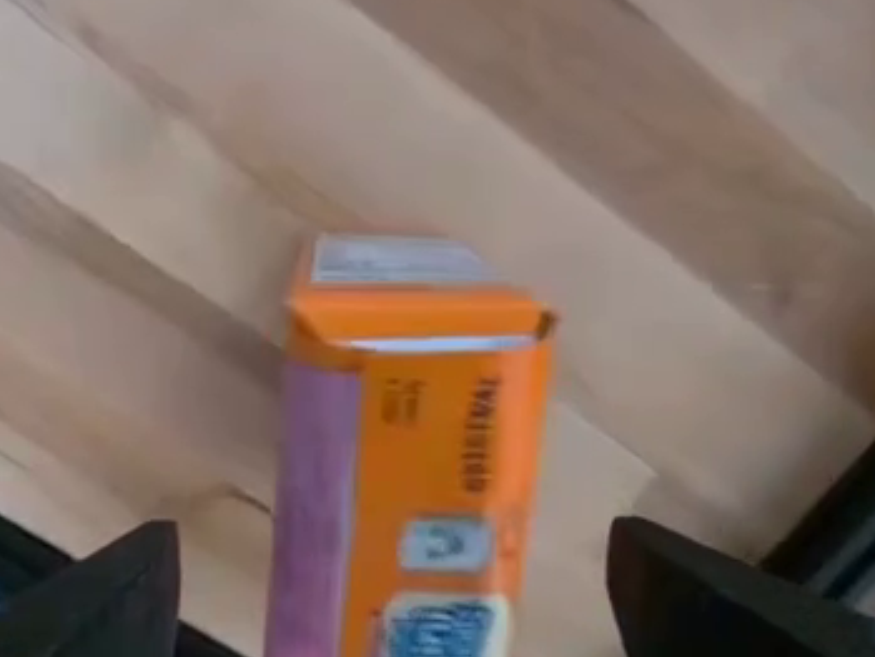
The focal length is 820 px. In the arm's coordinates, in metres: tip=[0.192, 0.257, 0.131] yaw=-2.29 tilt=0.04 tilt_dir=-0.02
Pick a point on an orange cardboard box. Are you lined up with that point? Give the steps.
Orange cardboard box: pixel (404, 502)
Going straight down, the gripper lands at: (398, 498)
Error right in the picture ≈ 0.002 m
Error up in the picture ≈ -0.001 m
Picture right, in the arm's axes = (cos(yaw), sin(yaw)) = (cos(-2.29), sin(-2.29)) = (-0.659, -0.752)
Picture up, in the arm's axes = (-sin(yaw), cos(yaw)) = (0.752, -0.659)
Move = error right × picture right + error up × picture up = 0.002 × (-0.659, -0.752) + (-0.001) × (0.752, -0.659) = (-0.002, -0.001) m
New position = tip + move = (0.192, 0.257) + (-0.002, -0.001) = (0.190, 0.256) m
Distance to move = √((-0.002)² + (-0.001)²) = 0.002 m
Lined up (within 0.02 m)? 0.002 < 0.02, so yes
